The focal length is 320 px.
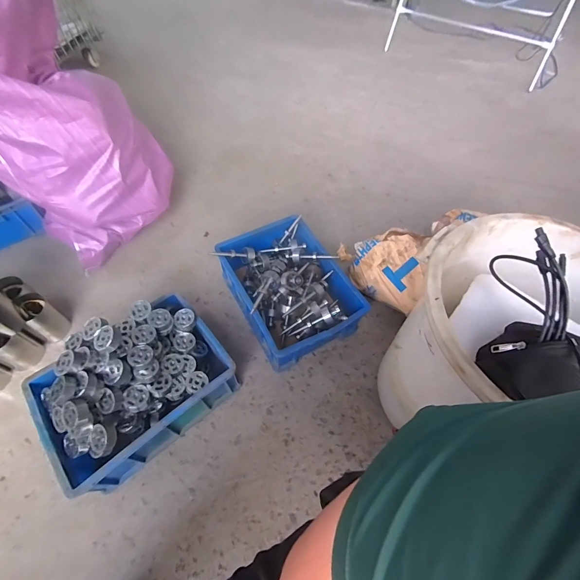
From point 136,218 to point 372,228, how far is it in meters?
0.834

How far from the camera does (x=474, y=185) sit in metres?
1.324

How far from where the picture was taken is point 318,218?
1.228 meters

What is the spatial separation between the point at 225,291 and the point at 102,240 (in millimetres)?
414

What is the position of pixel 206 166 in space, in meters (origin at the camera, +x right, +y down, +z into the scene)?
(-0.362, -0.532, 1.361)

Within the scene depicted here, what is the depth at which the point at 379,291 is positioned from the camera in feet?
3.041

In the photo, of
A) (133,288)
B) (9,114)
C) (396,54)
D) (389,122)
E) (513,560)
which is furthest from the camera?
(396,54)

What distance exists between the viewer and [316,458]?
0.778 m

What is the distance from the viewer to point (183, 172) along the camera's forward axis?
1.330 meters

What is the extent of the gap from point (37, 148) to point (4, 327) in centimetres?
44.1

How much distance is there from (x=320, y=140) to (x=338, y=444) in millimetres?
1302

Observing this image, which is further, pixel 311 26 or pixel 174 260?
pixel 311 26

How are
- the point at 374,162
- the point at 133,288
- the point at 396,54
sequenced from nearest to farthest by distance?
the point at 133,288
the point at 374,162
the point at 396,54

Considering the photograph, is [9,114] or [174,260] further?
[174,260]

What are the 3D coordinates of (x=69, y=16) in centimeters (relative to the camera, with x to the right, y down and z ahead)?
(-103.8, -128.5, 148.6)

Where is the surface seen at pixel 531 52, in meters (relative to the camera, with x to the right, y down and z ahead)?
(1.405, -1.380, 1.837)

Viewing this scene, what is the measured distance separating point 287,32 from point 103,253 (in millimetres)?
1913

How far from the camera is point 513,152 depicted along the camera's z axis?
1361 millimetres

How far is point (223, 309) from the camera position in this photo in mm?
989

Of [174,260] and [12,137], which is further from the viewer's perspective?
[174,260]

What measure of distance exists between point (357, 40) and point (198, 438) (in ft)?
7.970

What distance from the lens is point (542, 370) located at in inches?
16.48

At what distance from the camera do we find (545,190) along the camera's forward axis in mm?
1325
